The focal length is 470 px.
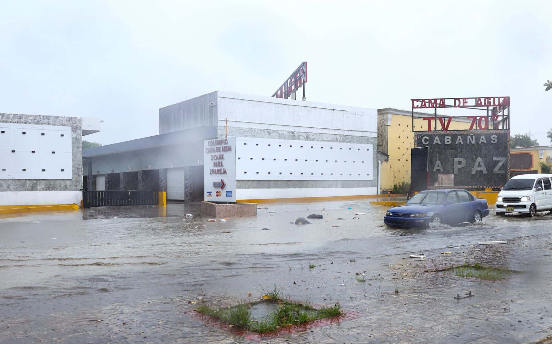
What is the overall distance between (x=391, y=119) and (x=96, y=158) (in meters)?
34.3

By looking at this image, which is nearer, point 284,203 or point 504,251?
point 504,251

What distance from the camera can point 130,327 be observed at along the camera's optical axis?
215 inches

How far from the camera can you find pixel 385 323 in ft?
18.3

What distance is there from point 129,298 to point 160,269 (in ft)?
7.96

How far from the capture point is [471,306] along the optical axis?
633cm

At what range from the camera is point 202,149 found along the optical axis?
3872 cm

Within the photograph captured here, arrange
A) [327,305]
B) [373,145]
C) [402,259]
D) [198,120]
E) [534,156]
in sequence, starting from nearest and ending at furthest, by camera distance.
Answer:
[327,305] < [402,259] < [198,120] < [373,145] < [534,156]

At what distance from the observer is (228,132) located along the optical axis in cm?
3756

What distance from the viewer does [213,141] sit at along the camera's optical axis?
31.7 m

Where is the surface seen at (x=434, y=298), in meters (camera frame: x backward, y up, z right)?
(-6.80, -1.82, 2.28)

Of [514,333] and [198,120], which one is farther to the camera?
[198,120]

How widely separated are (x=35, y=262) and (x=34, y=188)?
856 inches

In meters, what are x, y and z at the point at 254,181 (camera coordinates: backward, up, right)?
(-38.66, -0.76, -1.74)

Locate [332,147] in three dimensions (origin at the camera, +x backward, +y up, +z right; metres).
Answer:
(-43.91, 2.31, 5.24)

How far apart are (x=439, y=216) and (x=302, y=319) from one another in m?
12.4

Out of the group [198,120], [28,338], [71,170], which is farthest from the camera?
[198,120]

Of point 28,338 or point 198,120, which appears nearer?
point 28,338

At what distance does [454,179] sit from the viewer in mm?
35594

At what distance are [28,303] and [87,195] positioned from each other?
26.9m

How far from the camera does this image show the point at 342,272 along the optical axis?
8.85 metres

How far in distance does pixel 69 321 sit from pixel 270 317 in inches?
96.5

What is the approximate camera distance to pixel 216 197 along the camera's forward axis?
103 feet
